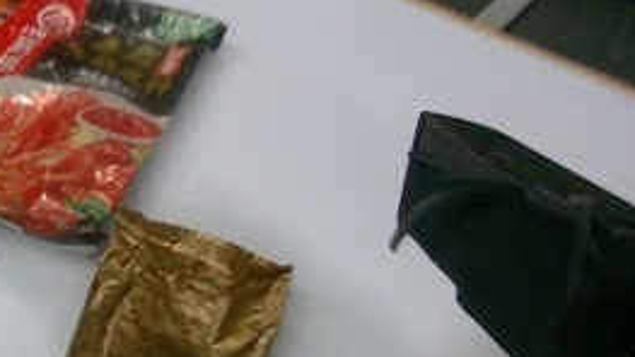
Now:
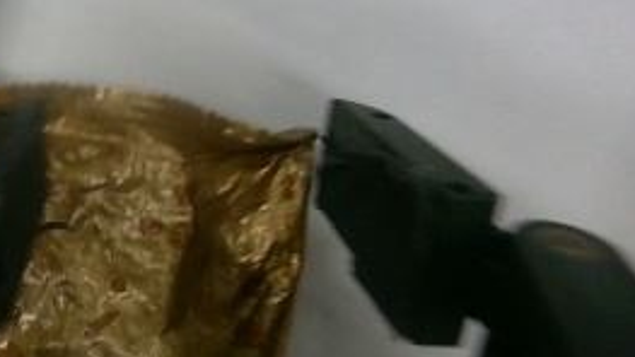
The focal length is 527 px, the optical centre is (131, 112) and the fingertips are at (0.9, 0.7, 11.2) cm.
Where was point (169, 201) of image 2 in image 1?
[222, 290]
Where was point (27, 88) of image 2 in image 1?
[167, 225]
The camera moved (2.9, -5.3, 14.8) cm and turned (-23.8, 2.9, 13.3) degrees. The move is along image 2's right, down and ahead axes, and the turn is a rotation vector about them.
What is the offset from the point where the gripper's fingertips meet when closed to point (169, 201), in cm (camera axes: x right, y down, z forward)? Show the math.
Same point in image 1: (222, 290)
Lens distortion: small
Without the rotation = (222, 290) rotated by (23.8, -2.9, -13.3) degrees = (203, 45)
Shift in y = 45 - 201 = -156 px
Pixels from centre = 45 - 112 = -67 px
Depth = (focal length × move down - pixels from centre × move ahead) / shift = (527 × (-5.3) - (-67) × 14.8) / (-156) = (-2793.1 - (-991.6)) / (-156) = -1801.5 / (-156) = 11.5 cm
Right of the camera = (x - centre x) × depth / focal length = (169 - 131) × 11.5 / 527 = 0.8 cm
Down from the camera = (y - centre y) × depth / focal length = (201 - 112) × 11.5 / 527 = 1.9 cm
From the fingertips = (right, down, depth) - fingertips = (0.8, 1.9, 11.5) - (0.9, 0.7, 11.2) = (-0.1, 1.2, 0.3) cm
Between the fingers? maybe
